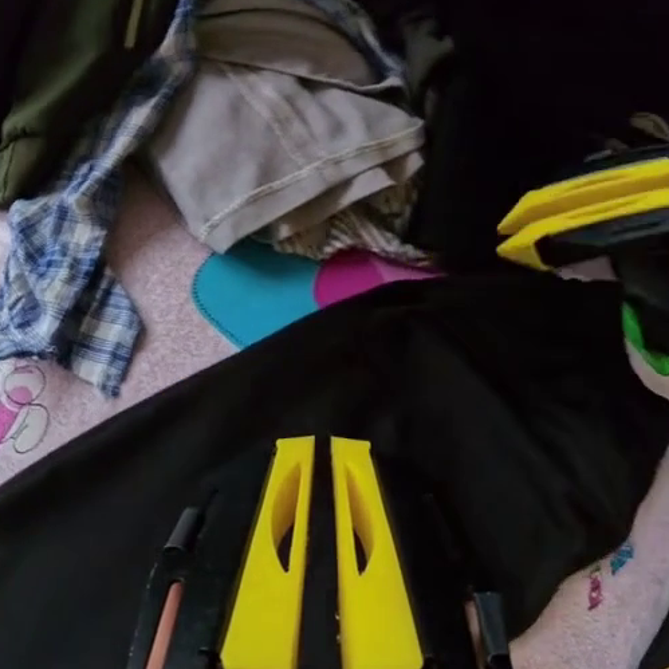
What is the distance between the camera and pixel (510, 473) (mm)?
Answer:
256
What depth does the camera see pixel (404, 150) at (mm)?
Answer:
304
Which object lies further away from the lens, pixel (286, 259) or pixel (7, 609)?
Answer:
pixel (286, 259)
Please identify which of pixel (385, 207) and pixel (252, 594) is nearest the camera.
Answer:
pixel (252, 594)
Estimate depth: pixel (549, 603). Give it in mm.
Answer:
250
